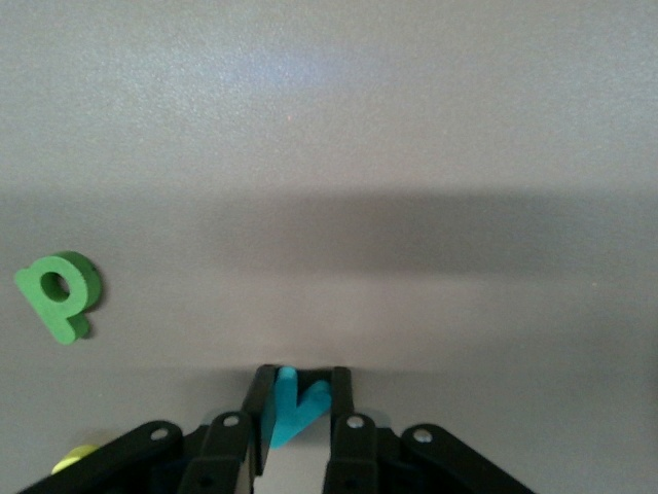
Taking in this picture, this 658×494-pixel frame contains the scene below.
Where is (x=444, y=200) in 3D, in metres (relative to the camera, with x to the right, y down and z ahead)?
(0.040, -0.017, 0.141)

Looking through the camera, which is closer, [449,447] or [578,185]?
[449,447]

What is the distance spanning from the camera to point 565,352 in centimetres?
15.2

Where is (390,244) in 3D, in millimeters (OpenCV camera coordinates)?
(21, -2, 145)

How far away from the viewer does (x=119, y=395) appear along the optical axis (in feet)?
0.535

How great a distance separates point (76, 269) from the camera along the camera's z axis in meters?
0.142

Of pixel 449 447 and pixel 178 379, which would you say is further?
pixel 178 379

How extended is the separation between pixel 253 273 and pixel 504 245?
0.093 m

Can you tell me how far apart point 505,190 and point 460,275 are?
0.034 metres

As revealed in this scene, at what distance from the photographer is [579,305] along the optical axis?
0.485 feet

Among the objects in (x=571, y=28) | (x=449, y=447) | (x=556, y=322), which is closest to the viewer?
(x=449, y=447)

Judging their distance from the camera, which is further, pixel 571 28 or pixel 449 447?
pixel 571 28

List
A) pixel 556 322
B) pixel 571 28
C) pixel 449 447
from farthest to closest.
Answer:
pixel 556 322
pixel 571 28
pixel 449 447

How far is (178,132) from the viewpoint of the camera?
13.8 cm

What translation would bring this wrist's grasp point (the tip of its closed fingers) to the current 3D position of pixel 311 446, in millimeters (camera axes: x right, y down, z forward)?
(2, 23, 2)

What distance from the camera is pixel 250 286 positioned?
5.91 inches

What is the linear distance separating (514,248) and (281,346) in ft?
0.311

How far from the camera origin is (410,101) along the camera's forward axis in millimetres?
134

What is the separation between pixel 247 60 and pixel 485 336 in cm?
13.2

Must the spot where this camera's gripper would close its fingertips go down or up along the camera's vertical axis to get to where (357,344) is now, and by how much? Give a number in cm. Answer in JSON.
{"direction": "up", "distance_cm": 2.3}

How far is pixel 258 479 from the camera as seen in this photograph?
0.170m

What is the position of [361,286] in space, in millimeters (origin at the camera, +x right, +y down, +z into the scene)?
(11, 14, 149)

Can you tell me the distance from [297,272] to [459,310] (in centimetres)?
6.2

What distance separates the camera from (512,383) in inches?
6.15

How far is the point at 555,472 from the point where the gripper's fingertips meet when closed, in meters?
0.110

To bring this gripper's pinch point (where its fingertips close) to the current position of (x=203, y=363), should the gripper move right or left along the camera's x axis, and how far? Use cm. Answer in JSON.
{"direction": "left", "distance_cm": 4.1}

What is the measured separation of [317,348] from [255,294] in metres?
0.032
